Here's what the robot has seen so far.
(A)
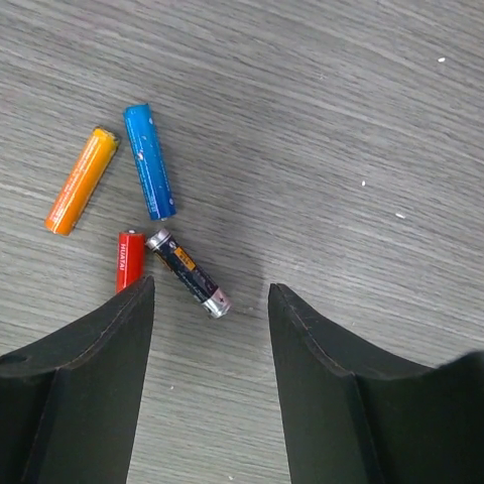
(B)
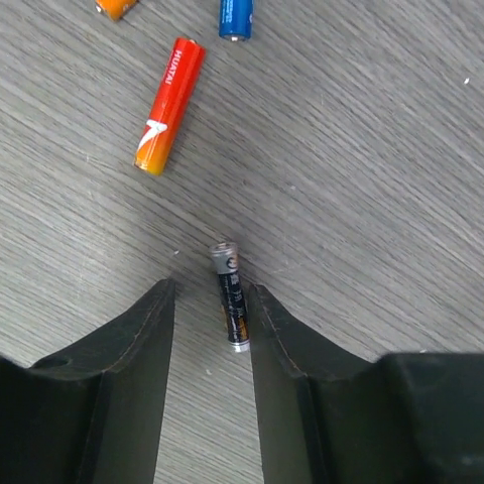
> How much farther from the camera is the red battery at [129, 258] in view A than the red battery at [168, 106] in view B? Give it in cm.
2.7
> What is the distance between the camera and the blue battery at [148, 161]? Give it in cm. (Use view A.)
14.6
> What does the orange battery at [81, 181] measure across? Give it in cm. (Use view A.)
1.0
